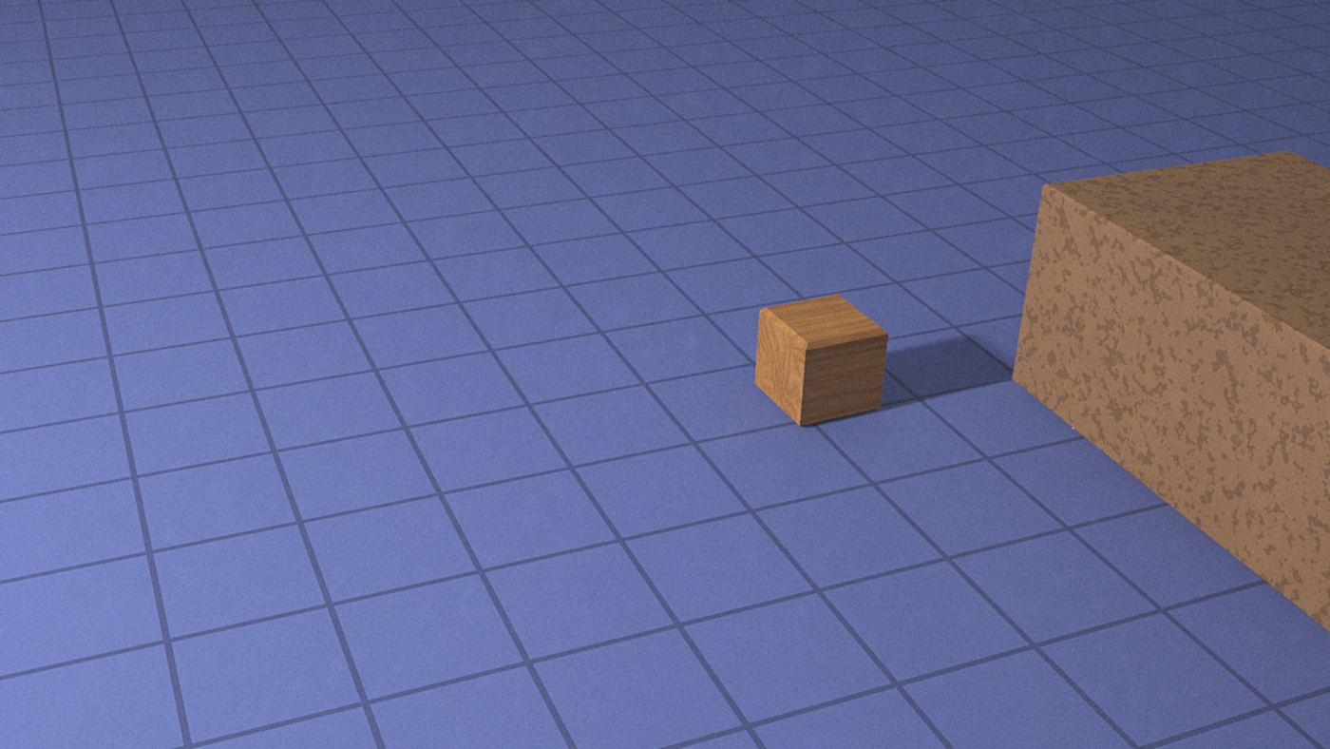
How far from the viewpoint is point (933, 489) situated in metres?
0.40

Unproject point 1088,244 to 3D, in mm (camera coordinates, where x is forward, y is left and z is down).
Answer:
(410, -118, -36)

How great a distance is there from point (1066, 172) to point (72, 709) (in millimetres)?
454

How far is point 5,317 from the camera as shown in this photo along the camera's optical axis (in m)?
0.48

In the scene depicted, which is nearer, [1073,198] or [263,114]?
[1073,198]

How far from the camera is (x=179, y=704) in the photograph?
1.041 ft

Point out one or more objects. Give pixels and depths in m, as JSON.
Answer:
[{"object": "cube", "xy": [820, 359], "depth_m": 0.418}]

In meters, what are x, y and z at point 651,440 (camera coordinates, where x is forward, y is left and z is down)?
(0.419, 0.004, 0.019)

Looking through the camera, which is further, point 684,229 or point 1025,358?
point 684,229

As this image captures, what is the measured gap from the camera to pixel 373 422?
0.42 metres

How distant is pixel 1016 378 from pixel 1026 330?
1.7 cm

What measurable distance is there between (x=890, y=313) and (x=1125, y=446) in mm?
110

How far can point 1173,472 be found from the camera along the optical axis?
392mm

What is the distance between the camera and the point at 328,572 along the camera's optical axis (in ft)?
1.18

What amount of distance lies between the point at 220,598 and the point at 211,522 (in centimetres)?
3.3

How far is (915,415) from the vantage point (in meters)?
0.44

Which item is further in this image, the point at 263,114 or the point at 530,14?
the point at 530,14

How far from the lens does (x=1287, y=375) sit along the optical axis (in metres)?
0.35
